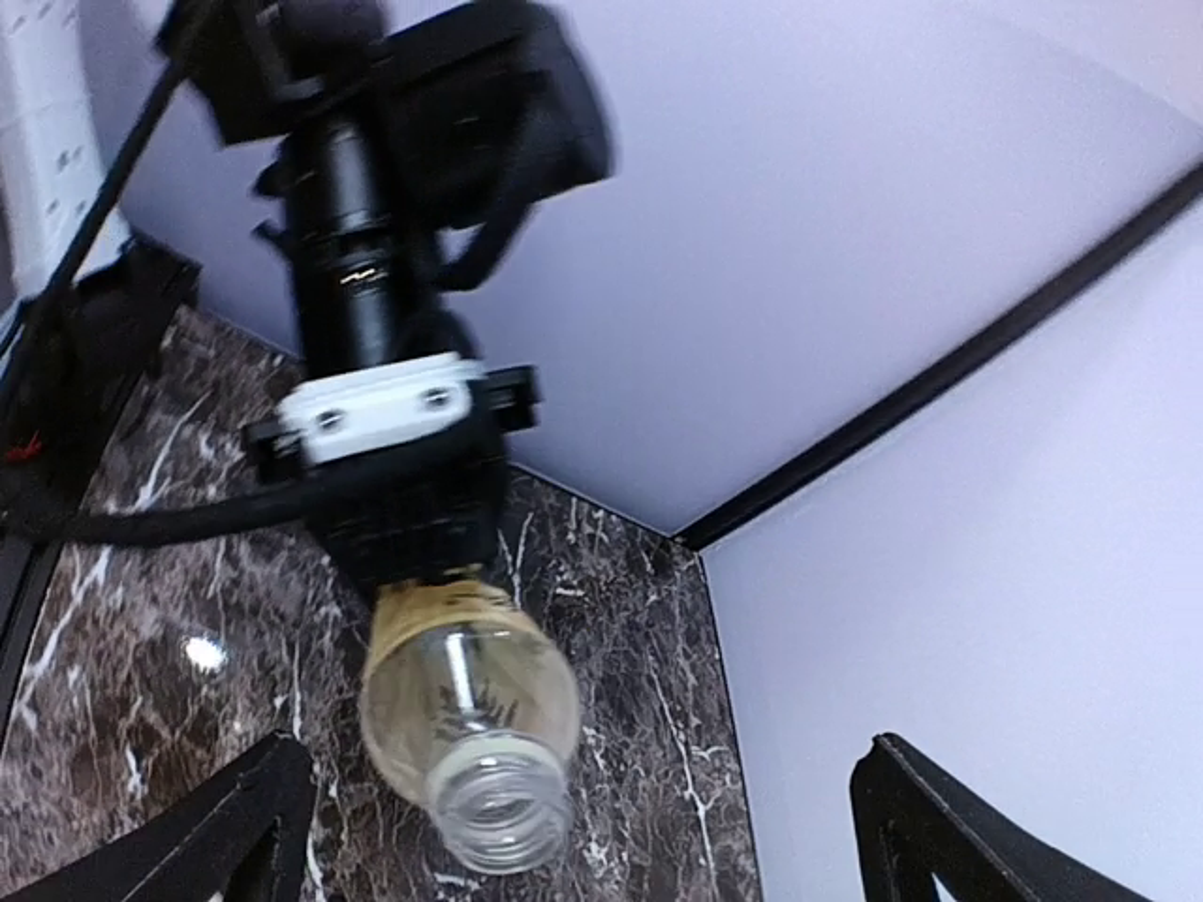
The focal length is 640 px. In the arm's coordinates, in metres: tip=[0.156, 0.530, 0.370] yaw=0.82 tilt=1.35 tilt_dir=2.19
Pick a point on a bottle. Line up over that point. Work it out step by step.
Bottle: pixel (470, 703)
Where the gripper would land: (451, 819)
Offset right in the picture ≈ 0.002 m
Offset up in the picture ≈ 0.028 m
Picture right, in the arm's axes = (cos(yaw), sin(yaw)) = (cos(0.82), sin(0.82)) = (0.682, 0.731)
Picture up, in the arm's axes = (-sin(yaw), cos(yaw)) = (-0.731, 0.682)
Move = offset right · picture right + offset up · picture up = 0.002 · (0.682, 0.731) + 0.028 · (-0.731, 0.682) = (-0.019, 0.021) m
Target = tip + move = (0.156, 0.530) + (-0.019, 0.021) = (0.137, 0.551) m
Distance to move = √((-0.019)² + 0.021²) = 0.028 m
Lined up to begin with (within 0.02 m)? 0.028 ≥ 0.02, so no
